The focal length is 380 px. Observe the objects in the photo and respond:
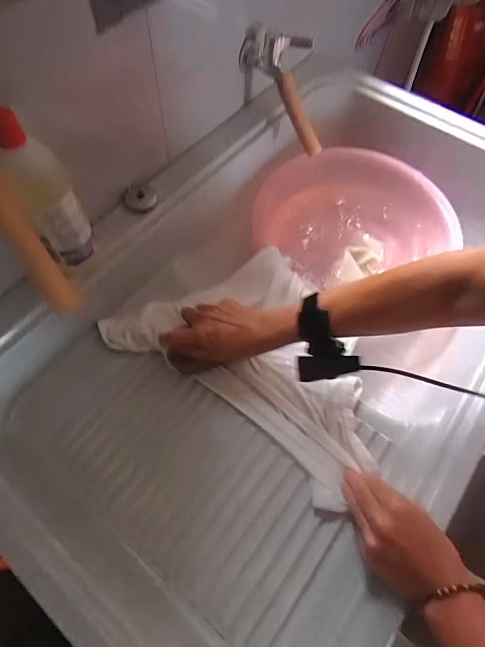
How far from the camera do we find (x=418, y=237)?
2.405 feet

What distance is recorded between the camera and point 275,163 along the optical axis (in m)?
0.714

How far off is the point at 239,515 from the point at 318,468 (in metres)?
0.104

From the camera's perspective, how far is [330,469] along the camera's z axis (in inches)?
17.21

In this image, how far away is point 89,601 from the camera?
352mm

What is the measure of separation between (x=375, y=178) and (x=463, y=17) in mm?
990

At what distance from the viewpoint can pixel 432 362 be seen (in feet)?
2.025

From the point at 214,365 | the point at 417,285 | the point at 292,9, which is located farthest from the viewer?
the point at 292,9

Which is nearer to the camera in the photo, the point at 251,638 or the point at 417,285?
the point at 417,285

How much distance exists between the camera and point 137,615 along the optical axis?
36.0cm

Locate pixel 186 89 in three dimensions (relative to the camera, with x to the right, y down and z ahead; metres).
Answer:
(-0.133, -0.558, 0.889)

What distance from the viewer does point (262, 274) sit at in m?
0.621

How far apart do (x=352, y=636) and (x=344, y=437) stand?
18.1 centimetres

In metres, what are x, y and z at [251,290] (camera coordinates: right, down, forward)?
(0.015, -0.055, 0.615)

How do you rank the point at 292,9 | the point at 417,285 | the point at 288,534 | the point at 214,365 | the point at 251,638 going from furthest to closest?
the point at 292,9 → the point at 214,365 → the point at 288,534 → the point at 251,638 → the point at 417,285

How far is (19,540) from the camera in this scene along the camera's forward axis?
0.366 metres

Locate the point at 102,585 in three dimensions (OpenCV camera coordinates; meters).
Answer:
(-0.135, 0.252, 0.368)

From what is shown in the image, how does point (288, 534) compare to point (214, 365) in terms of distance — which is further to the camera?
point (214, 365)

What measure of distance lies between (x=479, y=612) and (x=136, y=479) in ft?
1.146

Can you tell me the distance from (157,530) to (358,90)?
0.811m

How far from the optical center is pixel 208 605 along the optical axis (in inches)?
15.24

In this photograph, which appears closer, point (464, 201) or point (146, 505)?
point (146, 505)

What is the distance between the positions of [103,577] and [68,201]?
1.272 ft
